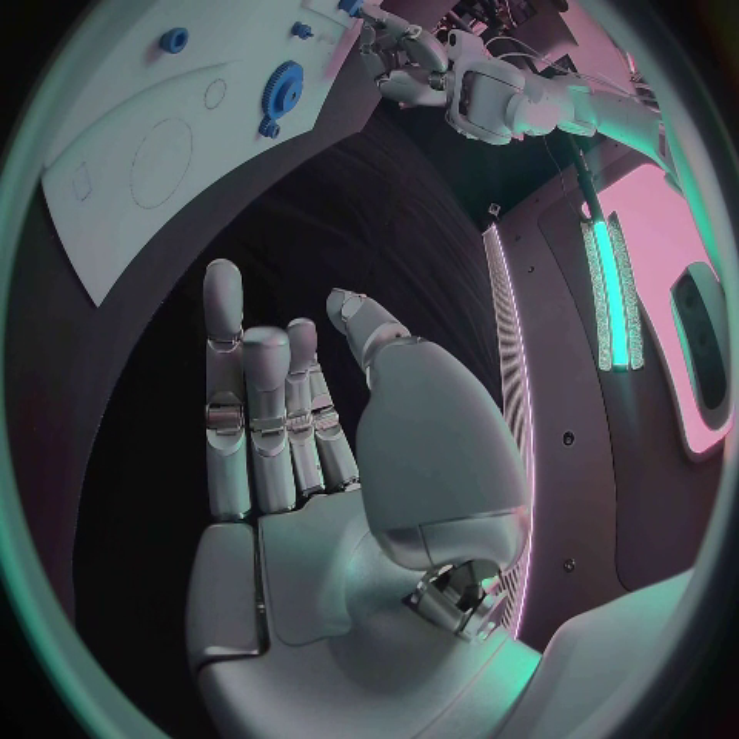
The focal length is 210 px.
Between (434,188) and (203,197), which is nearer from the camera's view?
(203,197)

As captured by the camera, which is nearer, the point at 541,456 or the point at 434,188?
the point at 541,456

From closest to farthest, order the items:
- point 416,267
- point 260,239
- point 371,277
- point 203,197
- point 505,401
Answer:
point 203,197
point 260,239
point 371,277
point 416,267
point 505,401

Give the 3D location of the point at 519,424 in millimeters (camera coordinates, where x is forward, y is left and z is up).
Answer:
(1356, -1240, -351)

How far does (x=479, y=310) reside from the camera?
5.540 feet

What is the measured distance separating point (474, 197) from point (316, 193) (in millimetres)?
2498

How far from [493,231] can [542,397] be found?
210.2 cm

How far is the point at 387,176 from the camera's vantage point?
1.245 meters

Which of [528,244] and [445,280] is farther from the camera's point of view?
[528,244]

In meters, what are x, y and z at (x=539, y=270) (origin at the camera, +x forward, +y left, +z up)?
(1.546, -1.764, 0.796)

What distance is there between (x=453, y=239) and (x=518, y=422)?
1416 mm

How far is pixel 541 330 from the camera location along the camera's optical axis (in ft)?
4.636

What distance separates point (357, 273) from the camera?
0.883m

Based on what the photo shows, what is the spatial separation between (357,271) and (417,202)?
1.016 m

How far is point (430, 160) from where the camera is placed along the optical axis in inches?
78.22

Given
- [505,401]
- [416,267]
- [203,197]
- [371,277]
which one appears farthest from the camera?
[505,401]

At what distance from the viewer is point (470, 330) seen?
1.459m

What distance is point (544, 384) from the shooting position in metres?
1.267

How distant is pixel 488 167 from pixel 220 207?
304.5 cm

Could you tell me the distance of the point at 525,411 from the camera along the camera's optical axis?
1350 millimetres

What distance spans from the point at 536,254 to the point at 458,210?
1.006m

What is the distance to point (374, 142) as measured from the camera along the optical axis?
129.0 cm

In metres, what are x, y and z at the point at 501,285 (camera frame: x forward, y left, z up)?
(2.024, -1.593, 0.776)
